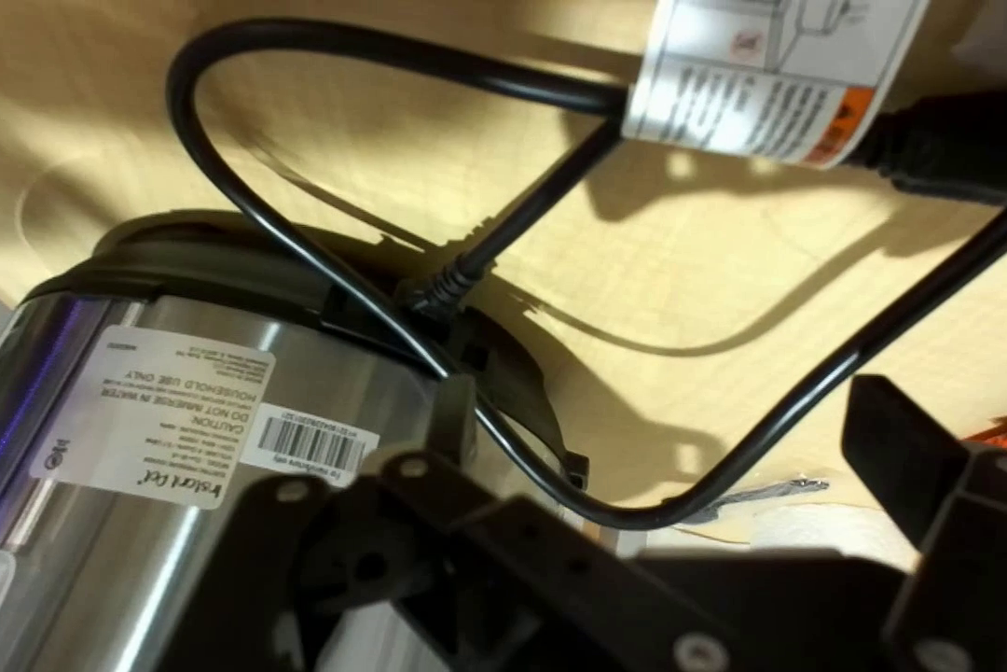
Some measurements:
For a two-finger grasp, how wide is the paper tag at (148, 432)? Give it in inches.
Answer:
around 2.4 inches
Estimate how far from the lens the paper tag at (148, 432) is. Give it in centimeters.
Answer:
around 21.3 centimeters
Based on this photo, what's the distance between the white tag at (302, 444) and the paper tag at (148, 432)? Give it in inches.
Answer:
around 1.8 inches
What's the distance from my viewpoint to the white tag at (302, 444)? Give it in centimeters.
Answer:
around 22.2 centimeters
